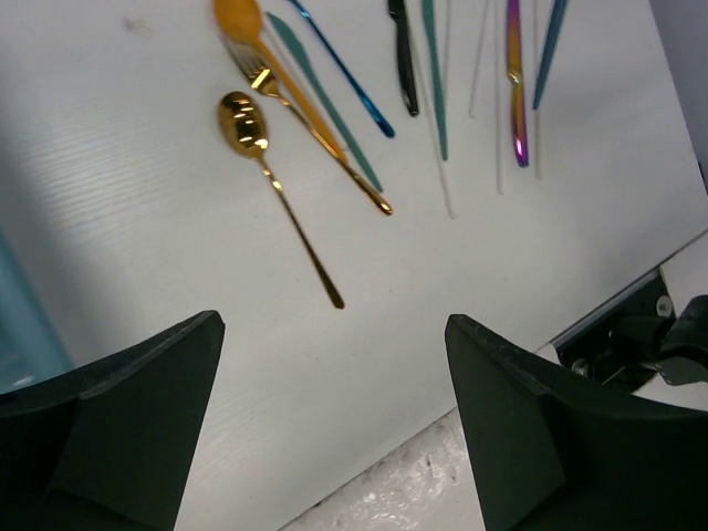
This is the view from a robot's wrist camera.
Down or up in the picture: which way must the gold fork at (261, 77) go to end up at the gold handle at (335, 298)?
down
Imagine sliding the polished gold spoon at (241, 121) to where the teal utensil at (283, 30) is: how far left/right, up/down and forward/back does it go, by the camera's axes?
right: 2.9 cm, up: 9.3 cm and forward: 3.3 cm
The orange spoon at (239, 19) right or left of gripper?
left
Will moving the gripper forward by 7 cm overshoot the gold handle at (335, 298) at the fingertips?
no
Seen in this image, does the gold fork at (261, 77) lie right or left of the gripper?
left
